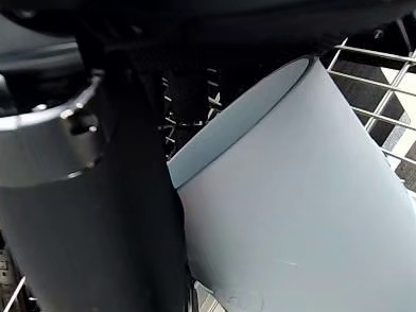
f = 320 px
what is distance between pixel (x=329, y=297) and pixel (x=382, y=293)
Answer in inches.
Around 0.6 inches, point to point.
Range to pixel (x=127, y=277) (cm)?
Maybe 6.6 centimeters.
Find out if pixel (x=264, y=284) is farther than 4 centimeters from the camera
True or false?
true
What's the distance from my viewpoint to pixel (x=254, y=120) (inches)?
It's 4.5 inches away.
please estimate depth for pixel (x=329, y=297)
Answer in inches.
3.4 inches from the camera.
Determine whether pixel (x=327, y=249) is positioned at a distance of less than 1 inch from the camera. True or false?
false
